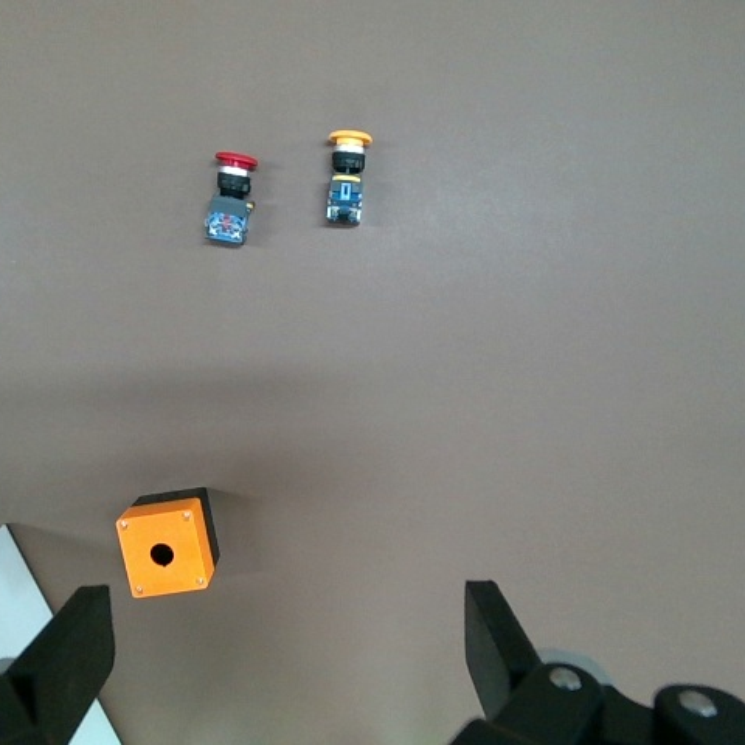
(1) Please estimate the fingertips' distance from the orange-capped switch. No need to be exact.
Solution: About 0.41 meters.
